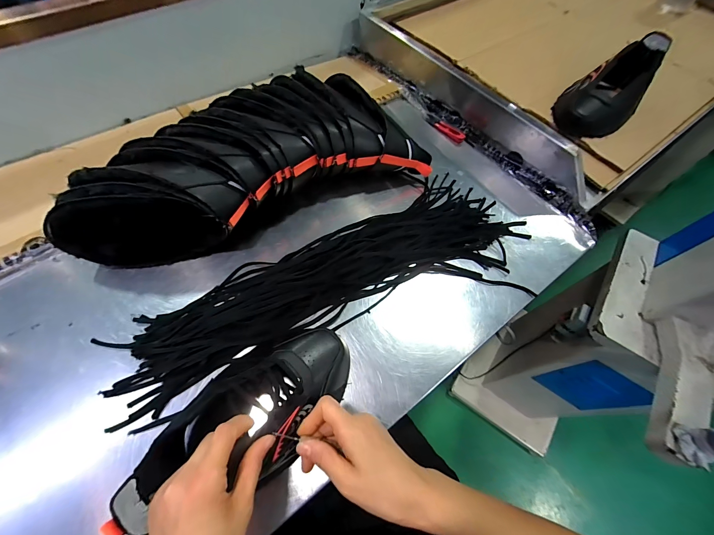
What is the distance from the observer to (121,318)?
40.6 centimetres

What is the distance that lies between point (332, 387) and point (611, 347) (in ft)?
1.716

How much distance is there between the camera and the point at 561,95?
1.957ft

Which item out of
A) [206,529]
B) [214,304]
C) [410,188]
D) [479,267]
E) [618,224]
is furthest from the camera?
[618,224]

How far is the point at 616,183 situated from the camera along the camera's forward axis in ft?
1.700

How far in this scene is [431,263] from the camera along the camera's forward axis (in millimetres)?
465

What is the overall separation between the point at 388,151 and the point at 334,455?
16.45 inches

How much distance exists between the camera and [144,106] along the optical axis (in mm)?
635

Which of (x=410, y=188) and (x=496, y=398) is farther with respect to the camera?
(x=496, y=398)

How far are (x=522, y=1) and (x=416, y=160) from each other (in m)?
0.684

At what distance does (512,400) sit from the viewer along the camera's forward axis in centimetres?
100.8

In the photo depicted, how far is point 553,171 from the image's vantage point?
0.514 m

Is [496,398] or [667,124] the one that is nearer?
[667,124]

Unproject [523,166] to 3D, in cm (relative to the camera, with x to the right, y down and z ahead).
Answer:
(30.6, -18.5, 55.4)

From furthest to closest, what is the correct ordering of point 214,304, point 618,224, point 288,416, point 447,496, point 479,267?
point 618,224
point 479,267
point 214,304
point 288,416
point 447,496

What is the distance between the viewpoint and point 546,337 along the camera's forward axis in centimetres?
76.3

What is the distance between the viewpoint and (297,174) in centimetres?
44.0

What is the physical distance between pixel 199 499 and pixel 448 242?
42.0cm

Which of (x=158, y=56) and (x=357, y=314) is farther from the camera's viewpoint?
(x=158, y=56)

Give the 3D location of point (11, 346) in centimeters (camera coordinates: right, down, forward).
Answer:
(-43.4, 9.9, 37.9)

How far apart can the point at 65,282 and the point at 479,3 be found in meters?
1.118

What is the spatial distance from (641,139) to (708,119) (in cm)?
69.5

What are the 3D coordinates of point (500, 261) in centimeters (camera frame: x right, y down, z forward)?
(22.5, -1.0, 47.5)
